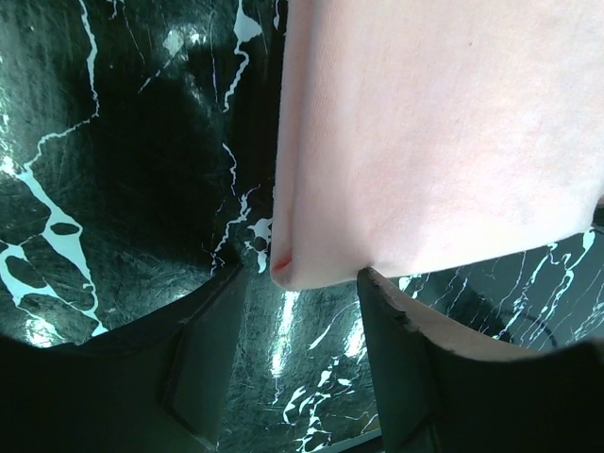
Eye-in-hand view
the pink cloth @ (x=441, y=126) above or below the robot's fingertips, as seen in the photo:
Above.
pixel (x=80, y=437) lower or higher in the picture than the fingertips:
Lower.
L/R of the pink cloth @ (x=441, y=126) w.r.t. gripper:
Right.
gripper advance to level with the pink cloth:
1.1 in.
